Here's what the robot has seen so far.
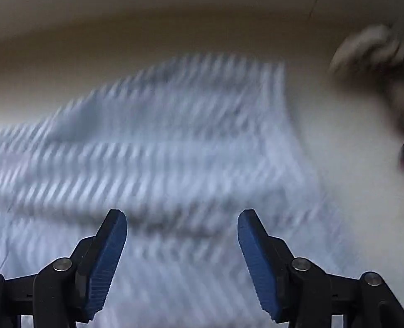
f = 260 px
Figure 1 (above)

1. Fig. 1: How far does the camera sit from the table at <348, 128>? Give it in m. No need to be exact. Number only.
0.21
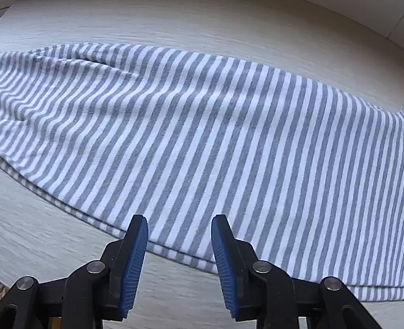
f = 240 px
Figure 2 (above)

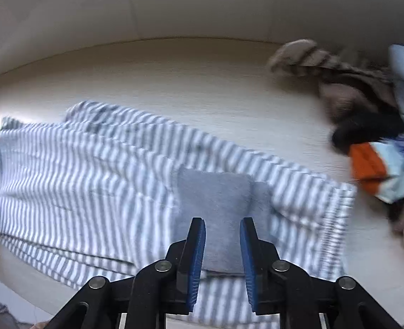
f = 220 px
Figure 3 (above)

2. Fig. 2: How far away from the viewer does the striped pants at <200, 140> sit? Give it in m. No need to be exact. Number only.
0.18
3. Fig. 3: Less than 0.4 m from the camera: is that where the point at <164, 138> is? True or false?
True
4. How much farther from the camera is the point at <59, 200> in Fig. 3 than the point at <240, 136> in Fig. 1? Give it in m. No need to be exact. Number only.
0.04
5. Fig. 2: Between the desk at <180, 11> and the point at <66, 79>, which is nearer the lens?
point at <66, 79>
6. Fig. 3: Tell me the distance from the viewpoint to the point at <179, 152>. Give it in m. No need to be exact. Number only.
0.24
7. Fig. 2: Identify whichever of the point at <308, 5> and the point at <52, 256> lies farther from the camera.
point at <308, 5>
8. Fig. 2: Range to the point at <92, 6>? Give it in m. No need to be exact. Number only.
0.22
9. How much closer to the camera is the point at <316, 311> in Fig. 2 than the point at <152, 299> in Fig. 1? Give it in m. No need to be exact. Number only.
0.10
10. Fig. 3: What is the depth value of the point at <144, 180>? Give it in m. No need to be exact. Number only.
0.23
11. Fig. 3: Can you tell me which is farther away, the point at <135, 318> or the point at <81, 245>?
point at <81, 245>
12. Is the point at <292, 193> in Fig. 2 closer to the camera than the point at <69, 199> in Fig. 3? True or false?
True
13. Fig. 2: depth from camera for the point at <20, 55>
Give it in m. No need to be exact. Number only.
0.19
